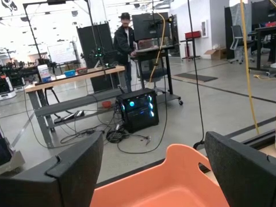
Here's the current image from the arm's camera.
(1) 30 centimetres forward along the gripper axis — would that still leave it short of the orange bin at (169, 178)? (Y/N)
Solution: N
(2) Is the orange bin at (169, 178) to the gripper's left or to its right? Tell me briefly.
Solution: Hmm, right.
